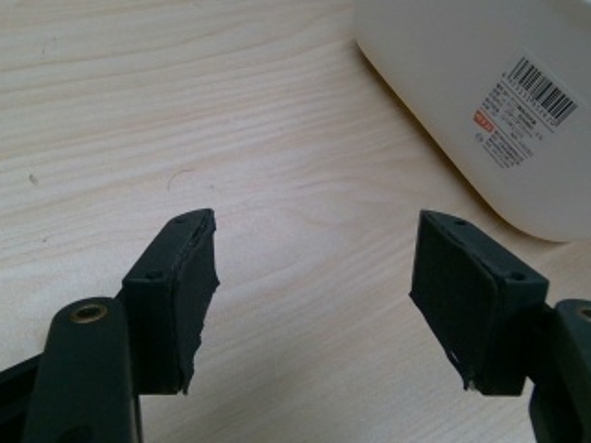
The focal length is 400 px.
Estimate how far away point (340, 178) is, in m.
0.179
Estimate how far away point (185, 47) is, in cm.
21.0
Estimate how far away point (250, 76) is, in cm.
20.5
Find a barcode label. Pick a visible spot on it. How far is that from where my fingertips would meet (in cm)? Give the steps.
Where the fingertips would meet: at (316, 248), depth ≈ 11.4 cm
Barcode label: at (525, 76), depth ≈ 13.3 cm
Ahead = object depth − fingertip depth = 13.3 − 11.4 = 1.9 cm
Right of the fingertips ≈ 7.1 cm
Down from the fingertips ≈ -5.6 cm
Total distance = √(ahead² + right² + down²) = √(1.9² + 7.1² + (-5.6)²) = 9.2 cm
